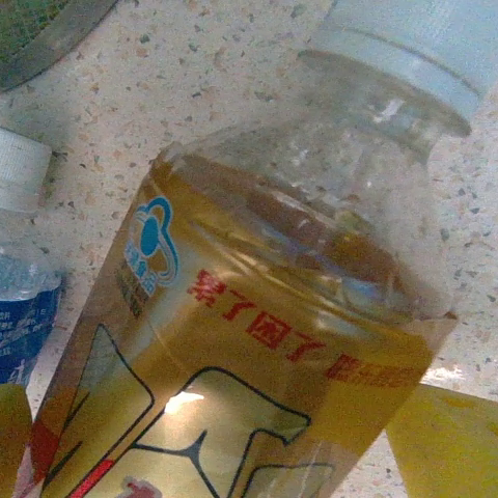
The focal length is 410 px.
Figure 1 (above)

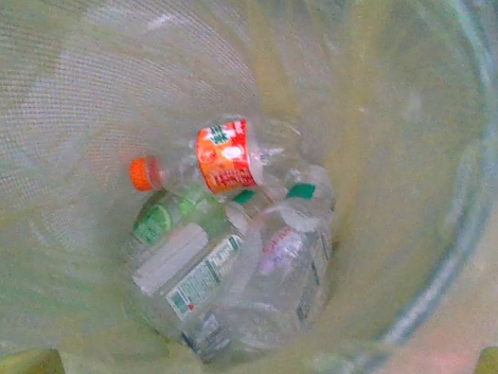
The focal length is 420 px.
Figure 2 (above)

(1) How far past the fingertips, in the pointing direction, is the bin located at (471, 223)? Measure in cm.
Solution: About 5.0 cm.
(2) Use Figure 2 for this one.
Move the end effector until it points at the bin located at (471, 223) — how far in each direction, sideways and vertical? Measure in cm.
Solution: About 6.6 cm right and 1.1 cm up.
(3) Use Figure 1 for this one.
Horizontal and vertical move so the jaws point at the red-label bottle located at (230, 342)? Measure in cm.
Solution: Just 0.3 cm right and 3.5 cm up.
